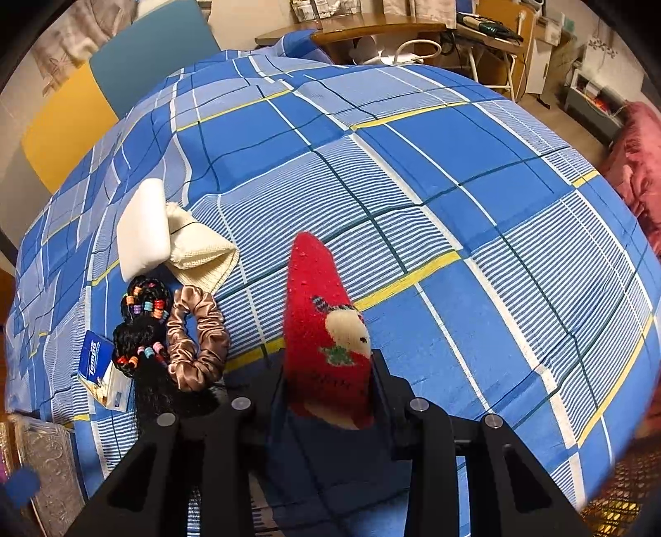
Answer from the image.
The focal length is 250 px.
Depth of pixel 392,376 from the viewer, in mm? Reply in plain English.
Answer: 96 millimetres from the camera.
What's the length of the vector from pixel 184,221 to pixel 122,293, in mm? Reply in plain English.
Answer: ~103 millimetres
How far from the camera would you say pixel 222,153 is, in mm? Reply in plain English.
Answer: Depth: 224 millimetres.
